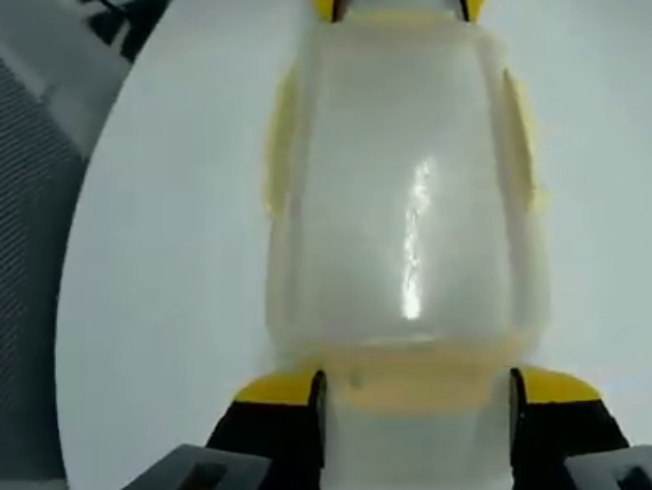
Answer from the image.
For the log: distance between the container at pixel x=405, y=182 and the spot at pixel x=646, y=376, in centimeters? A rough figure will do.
around 15 cm
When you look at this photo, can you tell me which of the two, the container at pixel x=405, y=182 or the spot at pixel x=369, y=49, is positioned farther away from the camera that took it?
the spot at pixel x=369, y=49
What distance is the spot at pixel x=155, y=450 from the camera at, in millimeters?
around 142 mm
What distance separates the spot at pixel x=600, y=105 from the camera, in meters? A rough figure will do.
around 0.14 m
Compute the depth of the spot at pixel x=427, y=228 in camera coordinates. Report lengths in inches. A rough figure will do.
around 6 in
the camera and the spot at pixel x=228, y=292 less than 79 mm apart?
nope
